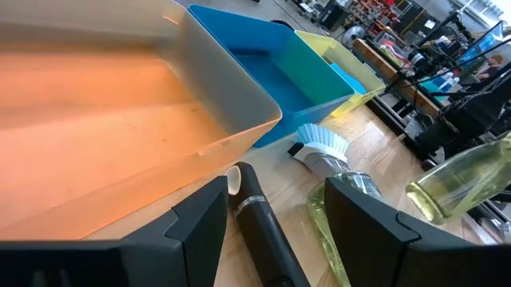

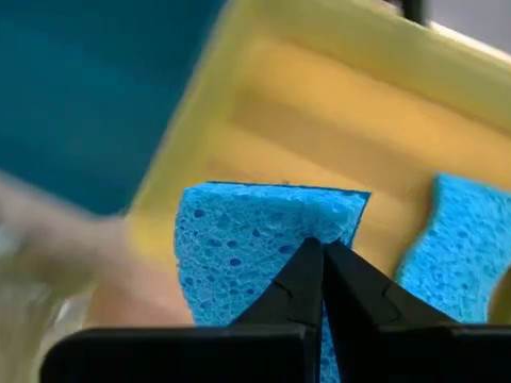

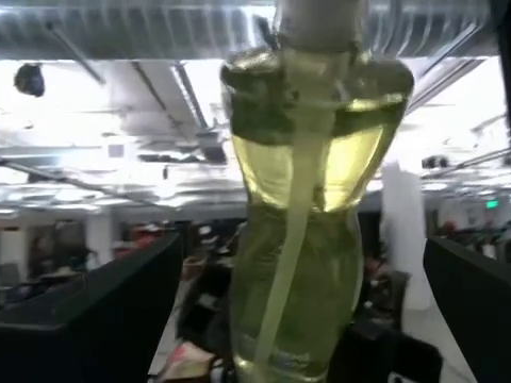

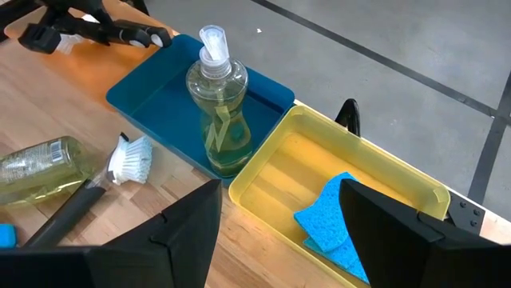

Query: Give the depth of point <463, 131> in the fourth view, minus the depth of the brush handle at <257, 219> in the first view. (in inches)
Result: 51.0 inches
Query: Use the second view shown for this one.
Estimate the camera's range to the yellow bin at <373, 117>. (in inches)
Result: Approx. 9.9 inches
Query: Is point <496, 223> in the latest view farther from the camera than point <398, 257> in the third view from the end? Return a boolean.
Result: True
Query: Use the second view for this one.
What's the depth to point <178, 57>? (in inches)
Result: Approx. 10.7 inches
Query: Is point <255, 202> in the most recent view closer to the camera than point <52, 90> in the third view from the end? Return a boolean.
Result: False
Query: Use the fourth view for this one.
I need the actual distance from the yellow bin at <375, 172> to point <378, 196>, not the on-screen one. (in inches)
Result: Approx. 14.2 inches
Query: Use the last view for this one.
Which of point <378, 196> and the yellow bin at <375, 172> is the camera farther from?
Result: The yellow bin at <375, 172>
